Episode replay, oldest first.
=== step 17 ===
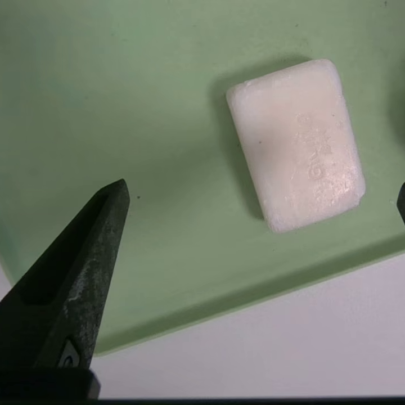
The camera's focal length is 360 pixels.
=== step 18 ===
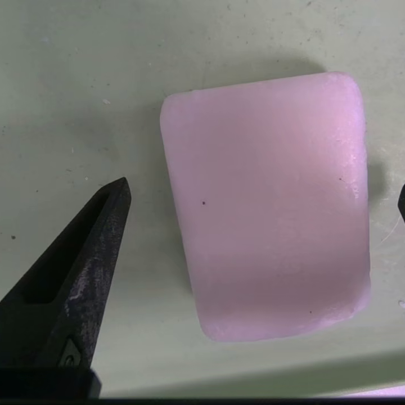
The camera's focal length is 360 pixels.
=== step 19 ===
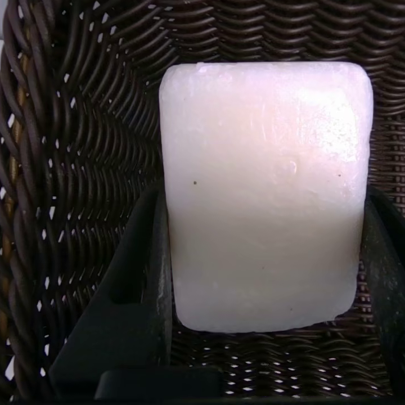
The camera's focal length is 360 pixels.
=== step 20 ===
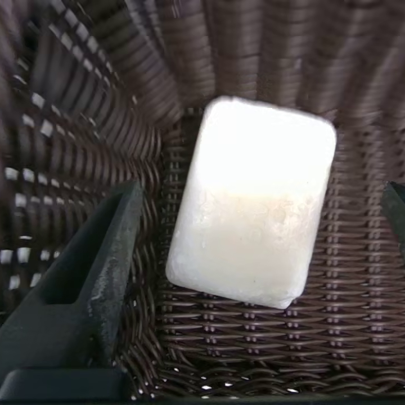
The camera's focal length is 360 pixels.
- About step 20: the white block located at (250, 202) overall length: 8.6 cm.
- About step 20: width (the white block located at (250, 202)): 6.0 cm.
